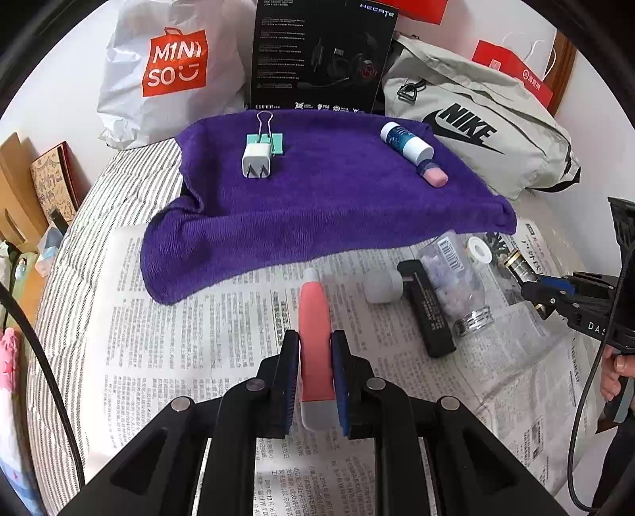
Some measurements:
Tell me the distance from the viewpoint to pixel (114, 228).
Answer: 18.0 centimeters.
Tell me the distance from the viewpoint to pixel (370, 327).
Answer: 16.0 centimeters.
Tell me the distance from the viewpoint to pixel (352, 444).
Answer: 11.3 centimeters.
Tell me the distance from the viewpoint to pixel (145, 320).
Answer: 13.9 centimeters.
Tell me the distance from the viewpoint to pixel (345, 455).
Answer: 10.8 centimeters.
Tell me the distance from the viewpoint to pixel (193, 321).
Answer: 14.6 centimeters.
